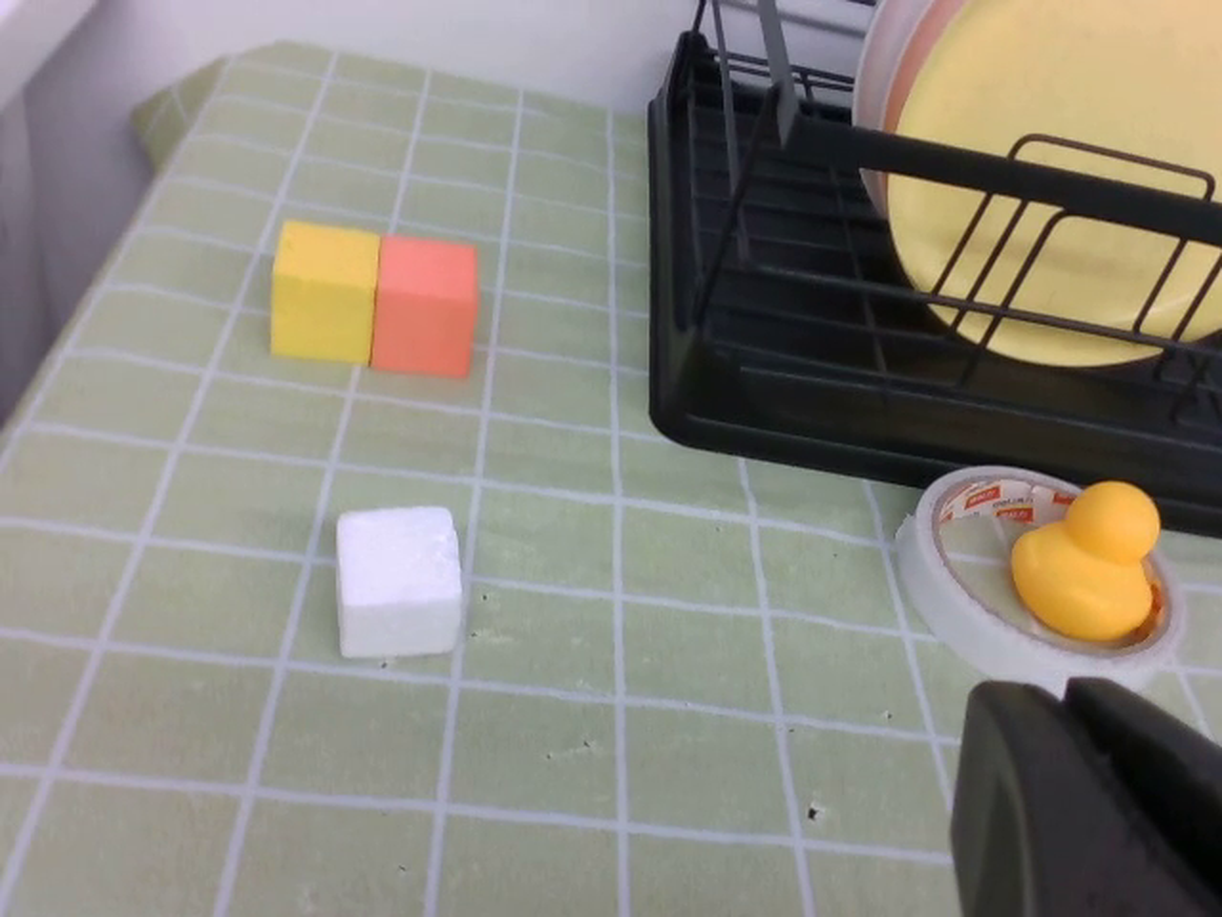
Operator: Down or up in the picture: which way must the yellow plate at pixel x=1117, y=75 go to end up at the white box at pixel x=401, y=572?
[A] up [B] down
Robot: B
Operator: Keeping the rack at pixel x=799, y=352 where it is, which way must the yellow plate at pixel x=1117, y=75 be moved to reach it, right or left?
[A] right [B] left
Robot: B
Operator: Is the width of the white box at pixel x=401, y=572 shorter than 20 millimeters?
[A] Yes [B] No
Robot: B
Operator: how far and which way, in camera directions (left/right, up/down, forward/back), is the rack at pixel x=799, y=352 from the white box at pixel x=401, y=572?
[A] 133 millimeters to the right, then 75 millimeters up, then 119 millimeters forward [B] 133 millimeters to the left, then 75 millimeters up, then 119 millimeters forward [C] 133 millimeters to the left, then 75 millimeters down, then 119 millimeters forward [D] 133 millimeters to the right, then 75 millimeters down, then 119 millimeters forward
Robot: A
